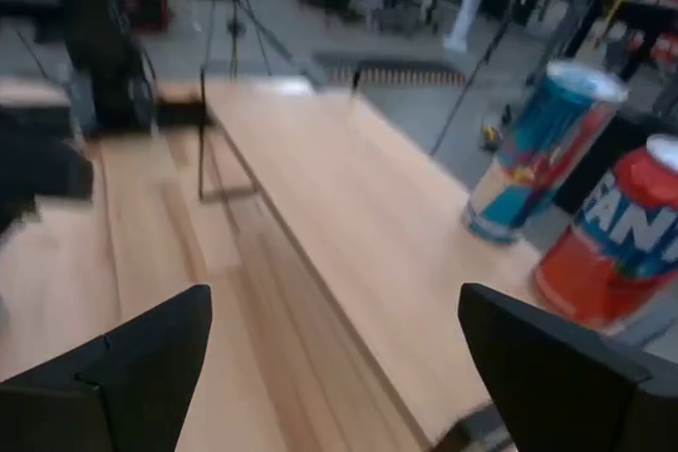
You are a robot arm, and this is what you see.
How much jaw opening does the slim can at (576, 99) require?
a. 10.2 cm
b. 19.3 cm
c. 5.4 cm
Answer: c
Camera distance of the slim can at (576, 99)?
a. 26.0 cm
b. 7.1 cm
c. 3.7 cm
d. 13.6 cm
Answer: a
